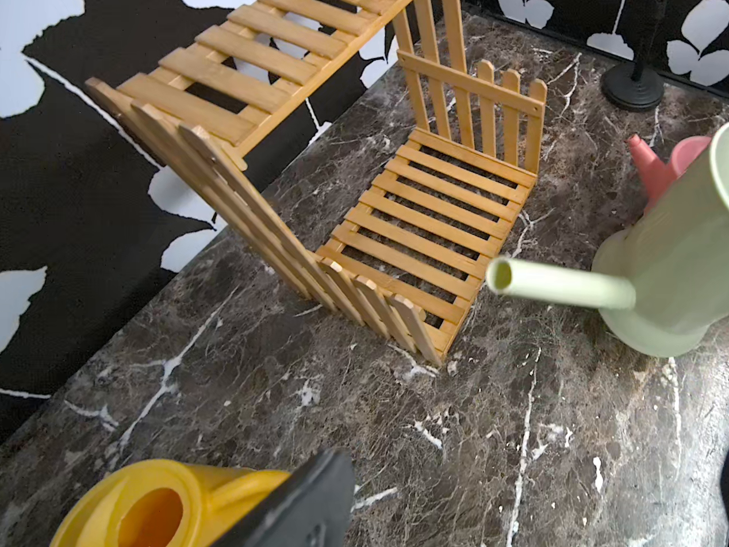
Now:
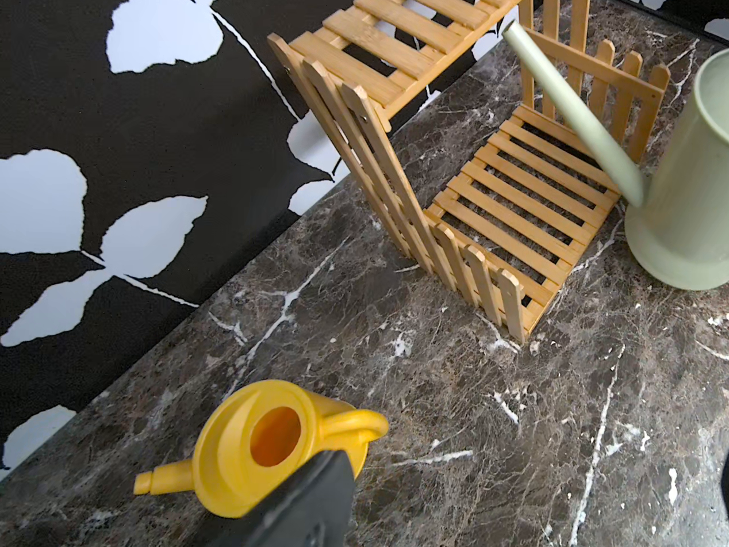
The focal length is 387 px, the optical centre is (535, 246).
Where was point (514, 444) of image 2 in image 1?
[440, 470]
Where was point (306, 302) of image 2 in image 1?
[191, 367]
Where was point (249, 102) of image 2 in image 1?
[91, 154]
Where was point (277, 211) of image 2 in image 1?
[146, 272]
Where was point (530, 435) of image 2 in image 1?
[455, 457]
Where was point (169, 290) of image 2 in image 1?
[7, 385]
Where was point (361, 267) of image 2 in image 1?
[254, 317]
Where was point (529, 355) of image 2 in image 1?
[447, 376]
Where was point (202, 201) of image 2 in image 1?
[39, 273]
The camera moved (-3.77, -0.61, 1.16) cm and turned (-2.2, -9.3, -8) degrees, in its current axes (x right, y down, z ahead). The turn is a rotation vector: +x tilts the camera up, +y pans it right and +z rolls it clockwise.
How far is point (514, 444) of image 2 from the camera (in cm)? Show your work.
Same point in image 1: (440, 470)
Lens distortion: small, but non-square pixels can throw off triangulation
Estimated depth ≈ 41.2 cm
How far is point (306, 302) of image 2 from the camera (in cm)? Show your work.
Same point in image 1: (191, 367)
Lens distortion: small, but non-square pixels can throw off triangulation
Estimated depth ≈ 49.0 cm
